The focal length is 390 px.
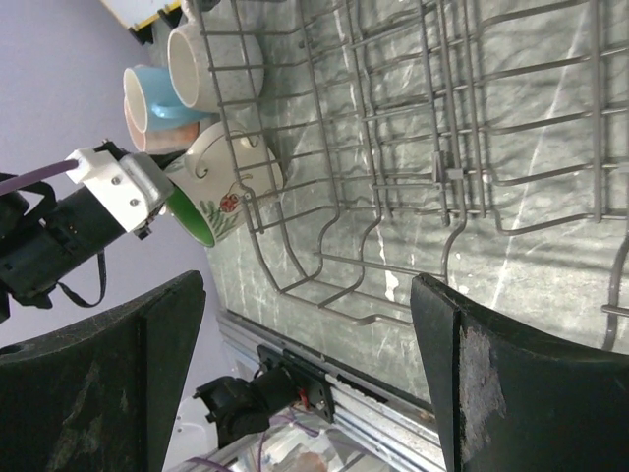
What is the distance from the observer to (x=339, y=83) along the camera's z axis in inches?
13.73

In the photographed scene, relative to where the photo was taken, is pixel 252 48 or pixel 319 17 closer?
pixel 319 17

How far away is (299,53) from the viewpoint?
1.261 ft

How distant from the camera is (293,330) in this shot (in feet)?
1.906

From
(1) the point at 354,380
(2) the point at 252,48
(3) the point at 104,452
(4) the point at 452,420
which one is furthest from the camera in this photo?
(1) the point at 354,380

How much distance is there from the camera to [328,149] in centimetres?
39.4

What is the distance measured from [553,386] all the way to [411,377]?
36.7cm

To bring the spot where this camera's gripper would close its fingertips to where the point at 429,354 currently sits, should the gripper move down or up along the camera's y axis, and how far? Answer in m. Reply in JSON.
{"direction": "down", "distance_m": 0.022}

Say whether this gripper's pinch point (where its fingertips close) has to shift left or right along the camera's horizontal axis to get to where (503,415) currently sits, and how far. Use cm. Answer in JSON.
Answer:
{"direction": "right", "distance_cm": 3.9}

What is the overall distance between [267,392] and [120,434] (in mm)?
521

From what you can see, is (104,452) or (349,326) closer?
(104,452)

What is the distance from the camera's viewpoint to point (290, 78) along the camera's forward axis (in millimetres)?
407

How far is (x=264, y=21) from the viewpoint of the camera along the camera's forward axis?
0.412 m

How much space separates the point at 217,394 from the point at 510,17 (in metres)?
0.539

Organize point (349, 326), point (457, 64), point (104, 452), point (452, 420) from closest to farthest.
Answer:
1. point (104, 452)
2. point (452, 420)
3. point (457, 64)
4. point (349, 326)

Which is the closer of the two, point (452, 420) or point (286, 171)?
point (452, 420)

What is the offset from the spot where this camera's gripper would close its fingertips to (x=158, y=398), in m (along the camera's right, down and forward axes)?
(-0.043, 0.030, -0.041)

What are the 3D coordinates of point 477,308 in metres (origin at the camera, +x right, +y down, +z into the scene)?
(0.042, 0.020, 0.104)

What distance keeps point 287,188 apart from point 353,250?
10.6 cm

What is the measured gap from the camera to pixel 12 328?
0.631 meters

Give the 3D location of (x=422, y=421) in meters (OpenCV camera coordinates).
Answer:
(0.107, 0.201, 0.409)

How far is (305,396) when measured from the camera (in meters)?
0.585

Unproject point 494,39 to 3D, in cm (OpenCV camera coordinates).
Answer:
(10.8, -12.1, 23.9)

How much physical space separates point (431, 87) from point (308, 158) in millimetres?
174

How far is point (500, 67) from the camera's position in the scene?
241mm

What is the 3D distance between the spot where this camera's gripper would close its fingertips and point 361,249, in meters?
0.245
